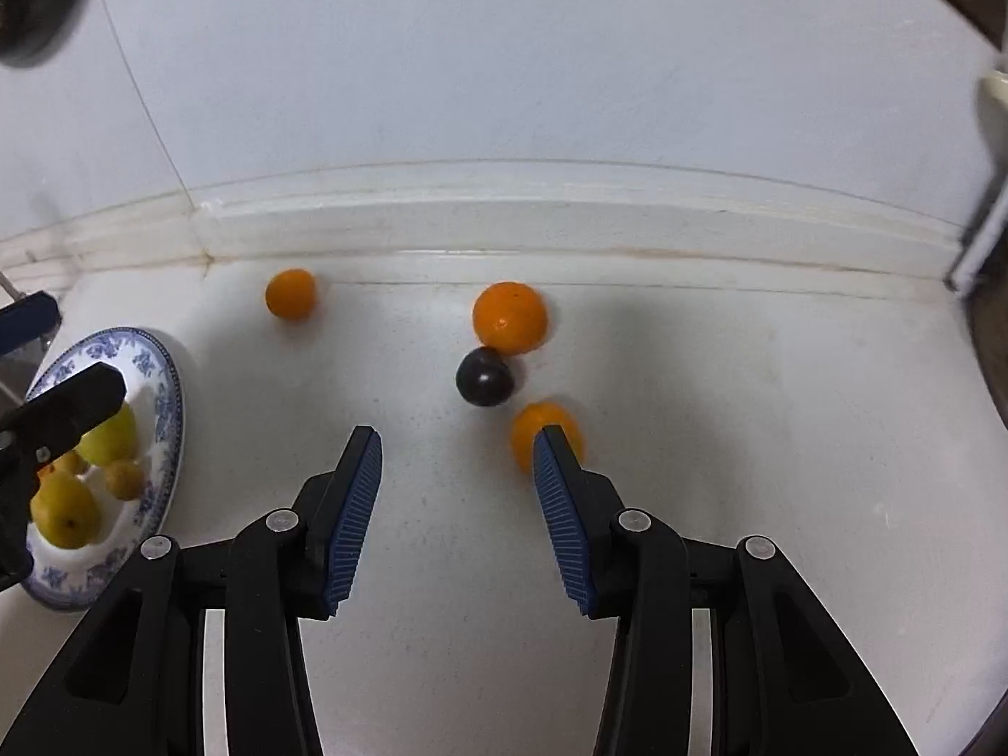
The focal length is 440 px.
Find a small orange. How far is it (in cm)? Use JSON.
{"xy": [512, 321], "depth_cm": 22.4}
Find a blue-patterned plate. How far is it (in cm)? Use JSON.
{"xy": [153, 393], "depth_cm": 23.9}
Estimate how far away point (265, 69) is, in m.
0.21
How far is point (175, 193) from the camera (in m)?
0.29
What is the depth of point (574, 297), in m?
0.27
